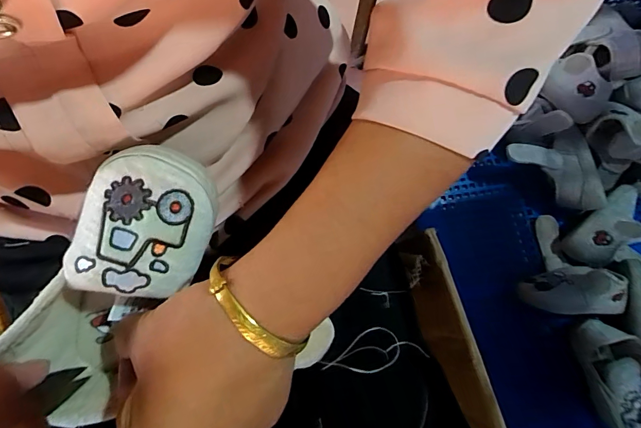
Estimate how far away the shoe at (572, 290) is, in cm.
57.2
